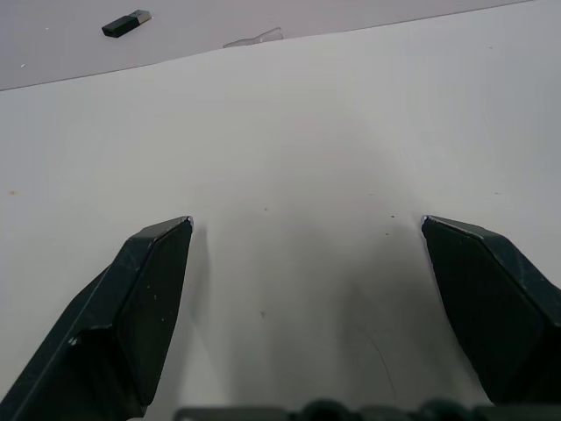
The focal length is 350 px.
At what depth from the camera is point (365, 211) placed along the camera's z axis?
113 millimetres

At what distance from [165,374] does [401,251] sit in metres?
0.073

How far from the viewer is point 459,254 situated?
0.079 metres

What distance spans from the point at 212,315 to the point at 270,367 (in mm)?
21

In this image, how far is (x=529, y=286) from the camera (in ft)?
0.203

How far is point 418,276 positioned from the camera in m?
0.098

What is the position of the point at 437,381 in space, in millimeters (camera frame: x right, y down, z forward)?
(36, 38, 78)

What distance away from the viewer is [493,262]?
0.068m

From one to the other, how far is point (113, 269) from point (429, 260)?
0.083 meters

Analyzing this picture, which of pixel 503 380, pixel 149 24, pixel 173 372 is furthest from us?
pixel 149 24

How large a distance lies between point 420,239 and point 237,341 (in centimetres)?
6.0

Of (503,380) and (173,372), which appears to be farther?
(173,372)

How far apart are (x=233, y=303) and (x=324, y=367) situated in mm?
30

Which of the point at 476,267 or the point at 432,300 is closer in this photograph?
the point at 476,267

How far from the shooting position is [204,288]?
10.0 centimetres

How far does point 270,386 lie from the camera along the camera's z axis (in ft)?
0.271

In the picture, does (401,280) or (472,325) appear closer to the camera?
(472,325)

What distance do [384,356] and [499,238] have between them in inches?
1.52

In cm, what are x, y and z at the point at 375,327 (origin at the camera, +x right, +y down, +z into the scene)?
(2.5, 3.0, 9.0)

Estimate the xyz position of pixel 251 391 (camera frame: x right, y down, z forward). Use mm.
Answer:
(-7, 43, 82)

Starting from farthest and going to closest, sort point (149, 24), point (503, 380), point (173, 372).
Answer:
point (149, 24) → point (173, 372) → point (503, 380)

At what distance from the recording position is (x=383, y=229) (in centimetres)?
10.8

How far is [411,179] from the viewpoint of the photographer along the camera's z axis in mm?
120
